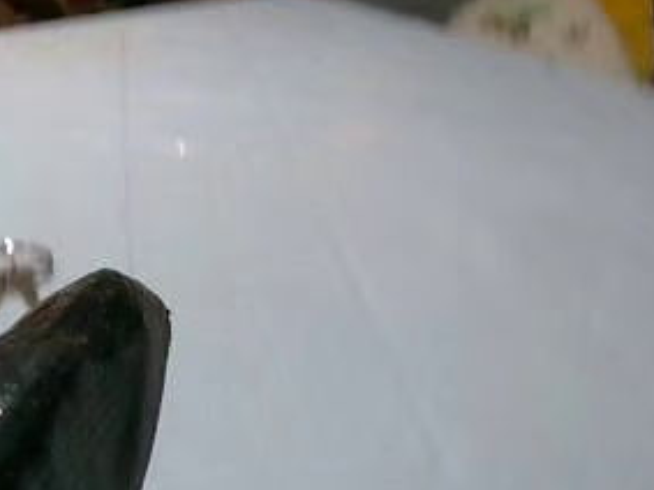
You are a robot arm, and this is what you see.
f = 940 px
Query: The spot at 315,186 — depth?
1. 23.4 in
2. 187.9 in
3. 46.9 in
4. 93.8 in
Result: 1.
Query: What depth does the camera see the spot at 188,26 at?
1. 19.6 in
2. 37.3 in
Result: 2.
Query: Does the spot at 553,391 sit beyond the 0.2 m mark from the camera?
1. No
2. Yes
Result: 2.
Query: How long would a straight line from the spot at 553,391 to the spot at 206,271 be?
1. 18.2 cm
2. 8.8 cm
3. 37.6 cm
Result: 1.
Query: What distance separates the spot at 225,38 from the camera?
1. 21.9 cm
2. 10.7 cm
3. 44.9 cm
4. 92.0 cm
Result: 4.
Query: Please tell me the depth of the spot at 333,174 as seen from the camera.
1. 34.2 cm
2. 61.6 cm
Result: 2.
